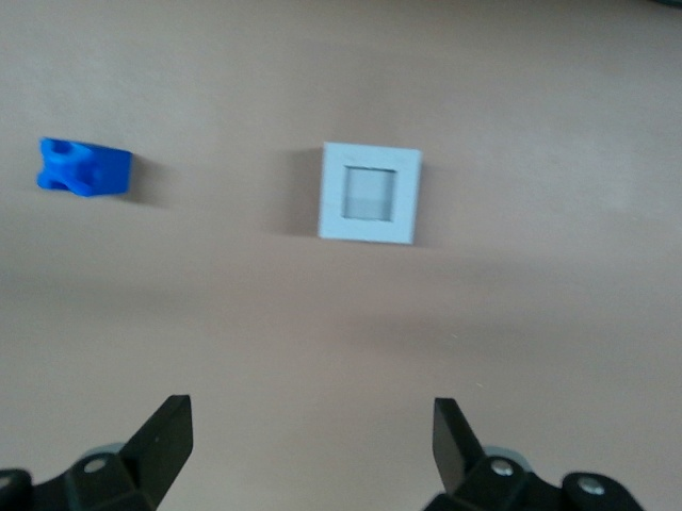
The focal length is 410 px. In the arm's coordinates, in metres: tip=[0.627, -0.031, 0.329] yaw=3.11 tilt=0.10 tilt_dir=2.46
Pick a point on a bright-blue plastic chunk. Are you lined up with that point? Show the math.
Bright-blue plastic chunk: at (83, 169)
Spot straight below the gripper: (316, 250)
Error right in the picture ≈ -0.208 m
Error up in the picture ≈ 0.094 m
Picture right, in the arm's axes = (cos(yaw), sin(yaw)) = (cos(3.11), sin(3.11)) = (-1.000, 0.032)
Picture up, in the arm's axes = (-sin(yaw), cos(yaw)) = (-0.032, -1.000)
Move = error right * picture right + error up * picture up = -0.208 * (-1.000, 0.032) + 0.094 * (-0.032, -1.000) = (0.205, -0.101) m
Goal = tip + move = (0.627, -0.031) + (0.205, -0.101) = (0.832, -0.132) m
Length of the move = sqrt(0.205^2 + (-0.101)^2) = 0.229 m
Lined up (within 0.02 m)? 0.229 >= 0.02, so no
